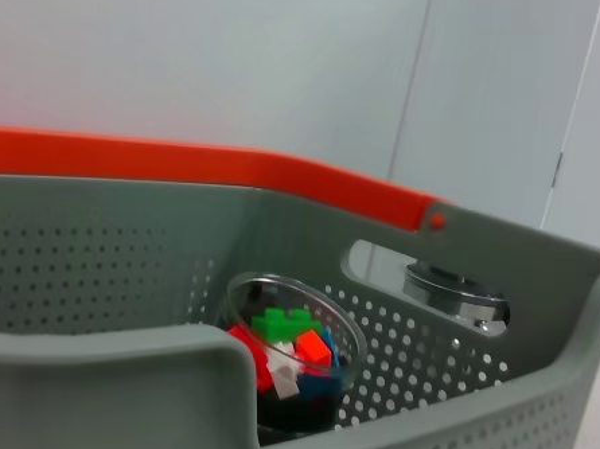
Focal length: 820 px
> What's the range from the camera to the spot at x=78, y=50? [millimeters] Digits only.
434
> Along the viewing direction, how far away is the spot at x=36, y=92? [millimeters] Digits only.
423
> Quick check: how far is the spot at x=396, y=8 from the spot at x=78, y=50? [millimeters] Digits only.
287
